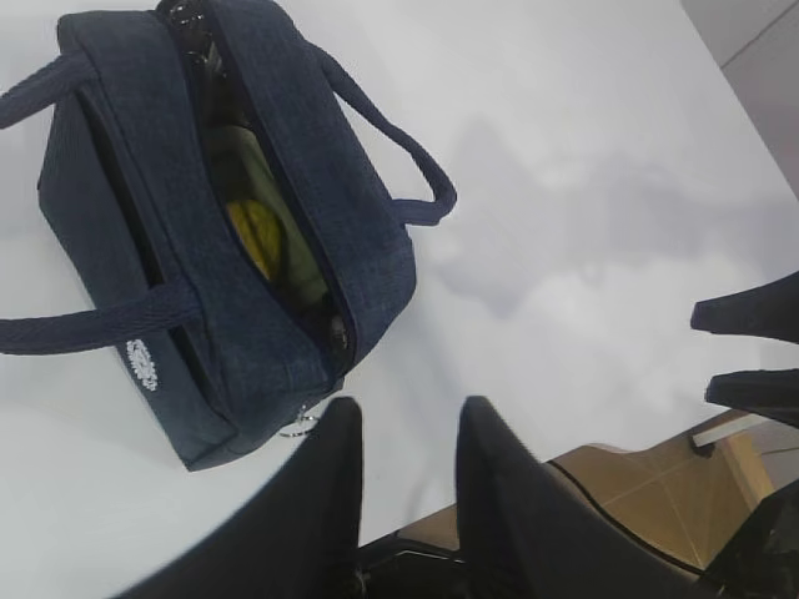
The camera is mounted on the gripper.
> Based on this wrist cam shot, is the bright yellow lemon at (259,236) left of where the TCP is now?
Yes
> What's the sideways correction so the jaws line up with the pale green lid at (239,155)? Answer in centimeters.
11 cm to the left
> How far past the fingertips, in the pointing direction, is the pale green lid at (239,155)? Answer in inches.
12 in
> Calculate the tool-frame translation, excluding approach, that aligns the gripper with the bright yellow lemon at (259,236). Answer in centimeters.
9 cm to the left; 3 cm down
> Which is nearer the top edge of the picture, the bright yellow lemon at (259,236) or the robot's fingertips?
The bright yellow lemon at (259,236)
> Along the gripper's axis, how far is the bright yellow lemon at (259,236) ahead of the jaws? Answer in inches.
10 in
